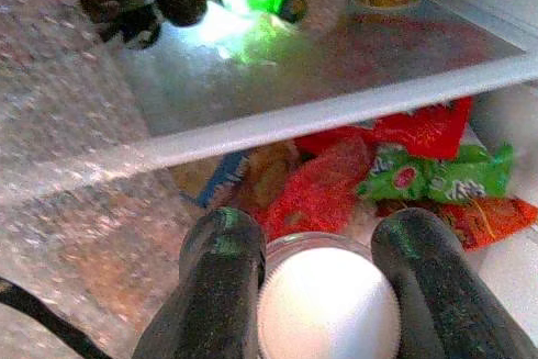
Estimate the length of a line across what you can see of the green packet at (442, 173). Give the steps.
Real size ≈ 14.4 cm
Edges: (368, 173), (510, 173)
Size in pixels = 510 - 368 = 142 px
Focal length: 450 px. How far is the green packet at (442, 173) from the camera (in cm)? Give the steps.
Depth = focal length * real size / size in pixels = 450 * 14.4 / 142 = 45.6 cm
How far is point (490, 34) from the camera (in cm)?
47.7
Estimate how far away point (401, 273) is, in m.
0.08
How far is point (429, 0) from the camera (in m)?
0.57
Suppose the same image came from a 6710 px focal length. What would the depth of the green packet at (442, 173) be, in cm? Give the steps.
Depth = focal length * real size / size in pixels = 6710 * 14.4 / 142 = 680.5 cm
